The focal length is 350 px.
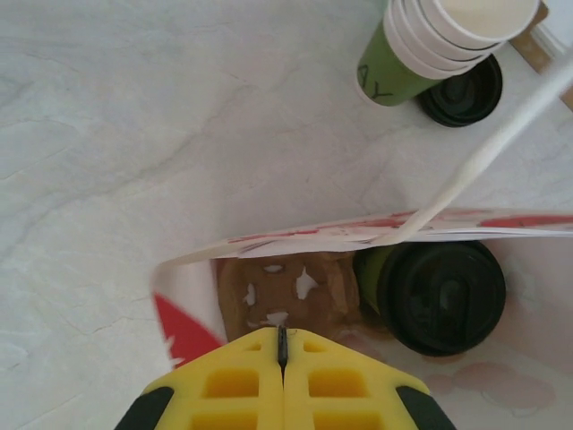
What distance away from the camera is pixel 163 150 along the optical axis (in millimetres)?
341

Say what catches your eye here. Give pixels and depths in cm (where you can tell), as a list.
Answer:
- coffee cup (439, 296)
- brown carrier (286, 288): 33.8 cm

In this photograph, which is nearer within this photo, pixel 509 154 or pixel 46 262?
pixel 46 262

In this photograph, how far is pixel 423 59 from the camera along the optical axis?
27.3 centimetres

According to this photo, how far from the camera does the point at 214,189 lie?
1.138 ft

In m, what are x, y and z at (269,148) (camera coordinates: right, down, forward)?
(-0.013, -0.069, 0.360)

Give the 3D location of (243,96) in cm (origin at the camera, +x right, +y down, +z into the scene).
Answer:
(-3.9, -12.3, 36.0)

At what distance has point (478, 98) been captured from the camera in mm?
384

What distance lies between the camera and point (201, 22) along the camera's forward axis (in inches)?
14.12

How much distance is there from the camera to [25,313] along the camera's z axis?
307 mm

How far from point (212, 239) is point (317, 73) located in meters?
0.208

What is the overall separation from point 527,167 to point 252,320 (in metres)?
0.367

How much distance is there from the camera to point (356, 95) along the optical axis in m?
0.383

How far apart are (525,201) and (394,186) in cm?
17.0

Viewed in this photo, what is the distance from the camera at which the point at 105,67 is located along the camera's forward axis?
338mm

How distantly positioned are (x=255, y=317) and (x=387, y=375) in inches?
10.92

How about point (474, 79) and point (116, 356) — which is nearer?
point (116, 356)

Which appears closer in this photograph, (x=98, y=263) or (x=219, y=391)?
(x=219, y=391)
